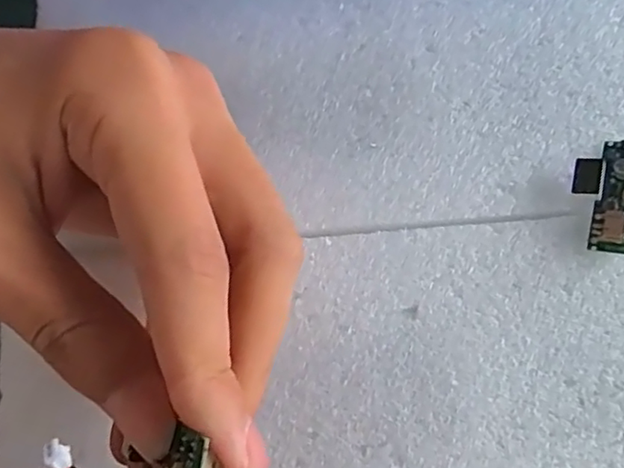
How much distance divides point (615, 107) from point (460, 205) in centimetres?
6.4

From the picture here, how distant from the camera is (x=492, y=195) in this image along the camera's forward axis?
0.591ft

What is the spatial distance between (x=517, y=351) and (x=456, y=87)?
0.088 m

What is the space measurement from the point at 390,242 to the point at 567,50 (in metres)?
0.093

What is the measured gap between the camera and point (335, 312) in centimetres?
17.2

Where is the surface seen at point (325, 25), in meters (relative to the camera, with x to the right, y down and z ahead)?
(0.005, -0.072, 0.199)

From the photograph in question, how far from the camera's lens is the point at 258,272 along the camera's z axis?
5.21 inches

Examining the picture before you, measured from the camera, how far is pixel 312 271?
17.7 centimetres

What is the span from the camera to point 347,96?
0.633 feet

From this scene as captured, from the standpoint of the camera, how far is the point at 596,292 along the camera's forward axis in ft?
0.556

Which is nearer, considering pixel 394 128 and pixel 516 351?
pixel 516 351

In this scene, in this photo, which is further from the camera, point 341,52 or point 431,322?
point 341,52

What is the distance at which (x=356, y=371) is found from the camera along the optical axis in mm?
168

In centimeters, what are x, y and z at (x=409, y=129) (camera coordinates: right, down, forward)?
(3.2, -3.4, 18.8)

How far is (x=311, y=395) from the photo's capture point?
16.7 cm

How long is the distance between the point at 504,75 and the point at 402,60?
3.5cm

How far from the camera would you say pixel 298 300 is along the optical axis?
174mm

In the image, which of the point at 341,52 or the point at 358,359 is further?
the point at 341,52

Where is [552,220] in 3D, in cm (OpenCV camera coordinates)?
(7.5, -0.4, 17.6)

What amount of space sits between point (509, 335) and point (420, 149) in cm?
6.5
